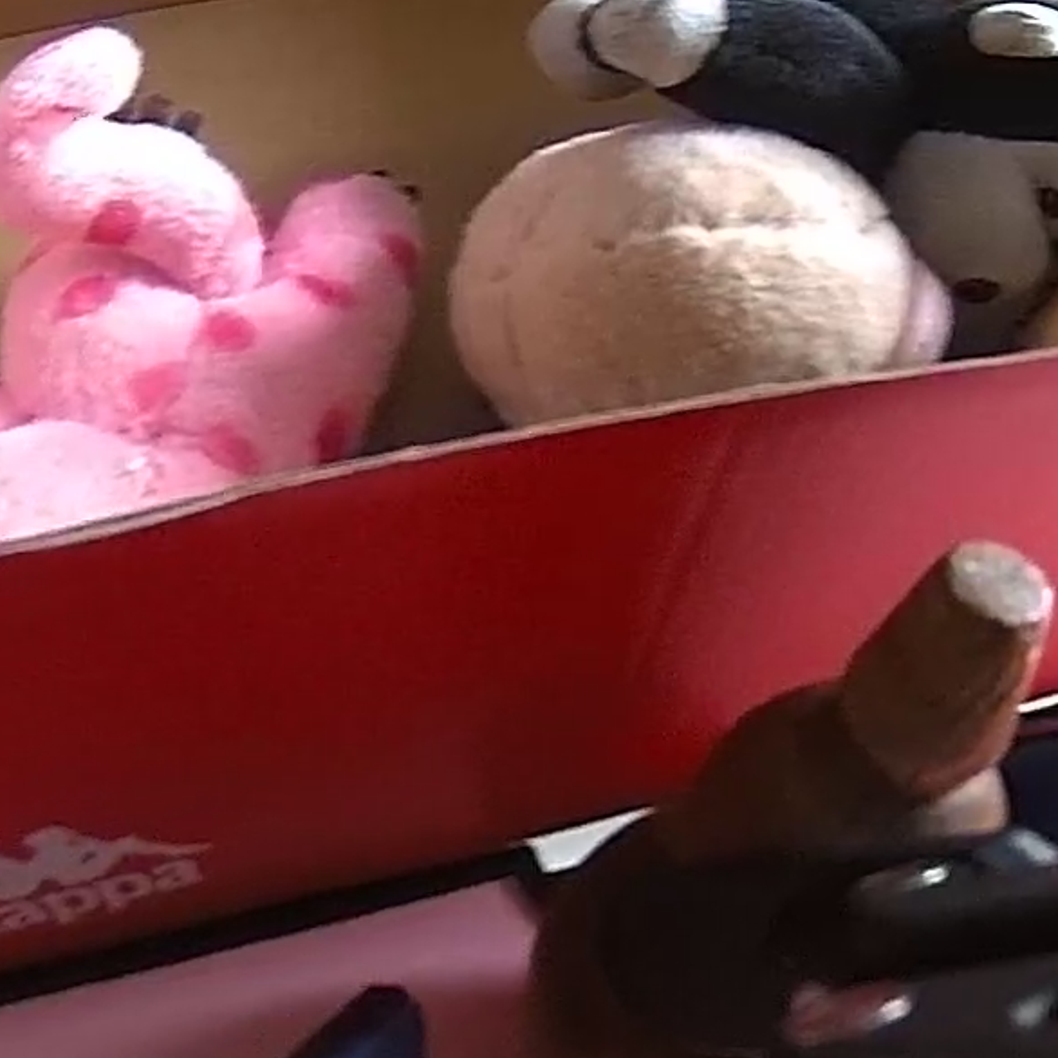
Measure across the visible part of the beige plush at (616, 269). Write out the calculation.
Physical span ≈ 7.0 cm
Endpoints: (450, 295), (896, 227)
Apparent span = √((896 - 450)² + (295 - 227)²) = 451 px
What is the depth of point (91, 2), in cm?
26.5
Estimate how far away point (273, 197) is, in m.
0.256
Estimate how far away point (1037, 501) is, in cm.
15.5
